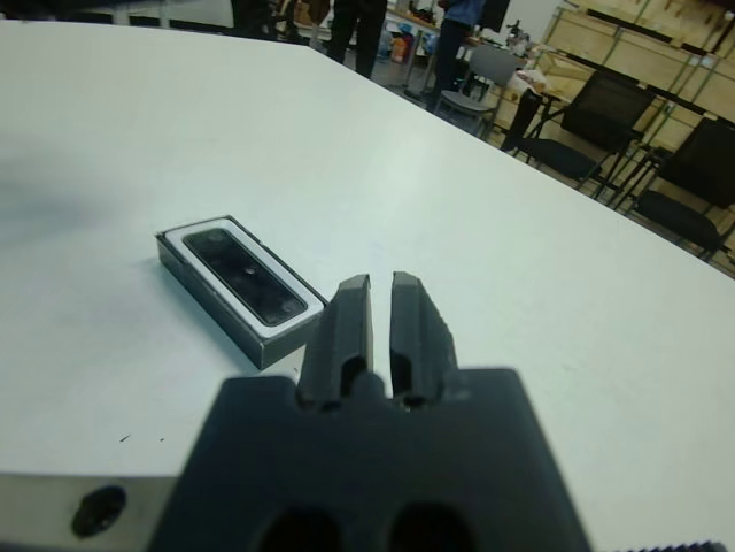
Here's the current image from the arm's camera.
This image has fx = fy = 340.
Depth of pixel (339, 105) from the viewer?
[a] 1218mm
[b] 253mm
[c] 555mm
c
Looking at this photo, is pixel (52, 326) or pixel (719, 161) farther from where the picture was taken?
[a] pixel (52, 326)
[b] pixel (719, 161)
b
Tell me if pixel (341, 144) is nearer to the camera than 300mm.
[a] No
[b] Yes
a
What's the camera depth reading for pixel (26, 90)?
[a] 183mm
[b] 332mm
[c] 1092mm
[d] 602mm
b
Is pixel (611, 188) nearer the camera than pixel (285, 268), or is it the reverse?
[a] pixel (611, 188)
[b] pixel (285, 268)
b
